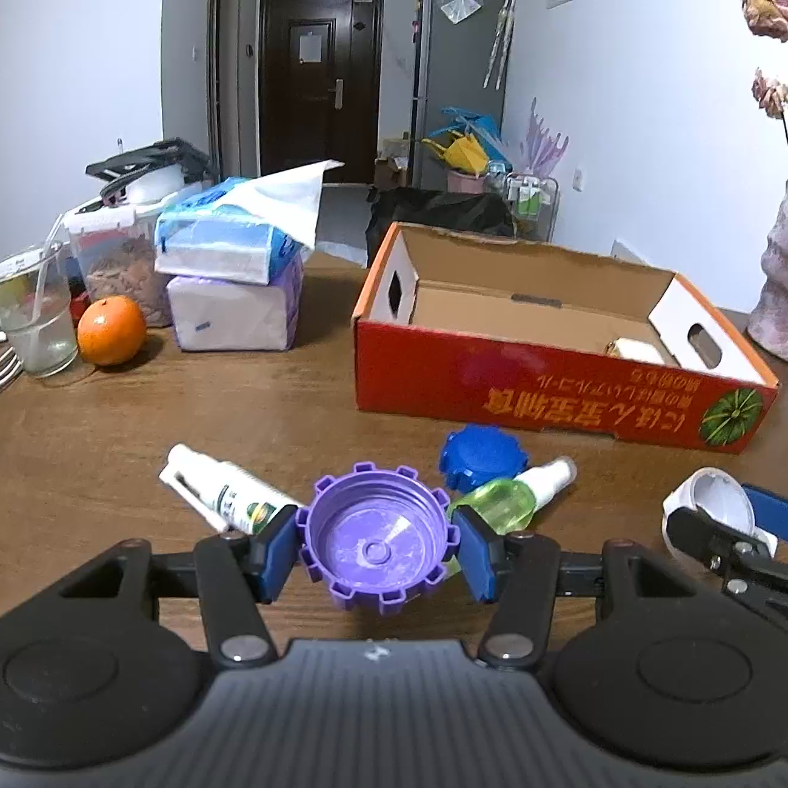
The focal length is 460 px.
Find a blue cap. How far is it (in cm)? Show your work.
Position in the image: (477, 455)
Opposite edges: (439, 468), (518, 442)
Size in the image = sqrt((518 - 439)^2 + (468 - 442)^2) = 83 px
Actual size: about 5.2 cm
Depth = focal length * actual size / size in the image = 460 * 5.2 / 83 = 28.8 cm
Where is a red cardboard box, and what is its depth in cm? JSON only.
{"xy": [427, 305], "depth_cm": 45.6}
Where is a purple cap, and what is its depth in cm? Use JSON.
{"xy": [379, 534], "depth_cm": 15.3}
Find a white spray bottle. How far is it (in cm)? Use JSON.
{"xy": [224, 493], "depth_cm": 22.3}
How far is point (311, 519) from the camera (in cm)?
14.2
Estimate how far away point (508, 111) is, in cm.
230.0
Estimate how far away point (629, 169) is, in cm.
120.6
